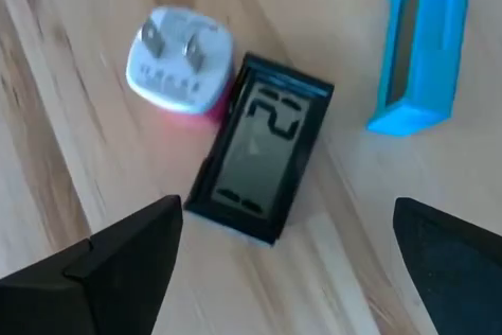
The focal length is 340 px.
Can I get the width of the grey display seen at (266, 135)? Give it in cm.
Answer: 2.2 centimetres
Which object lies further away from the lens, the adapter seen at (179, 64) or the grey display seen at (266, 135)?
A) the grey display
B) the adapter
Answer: A) the grey display
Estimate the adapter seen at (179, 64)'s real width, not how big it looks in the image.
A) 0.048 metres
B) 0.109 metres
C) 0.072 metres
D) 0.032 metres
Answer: D) 0.032 metres
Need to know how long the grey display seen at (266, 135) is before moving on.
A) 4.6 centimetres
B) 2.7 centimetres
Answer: A) 4.6 centimetres
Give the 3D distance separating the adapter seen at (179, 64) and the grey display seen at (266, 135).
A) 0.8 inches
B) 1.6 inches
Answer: B) 1.6 inches
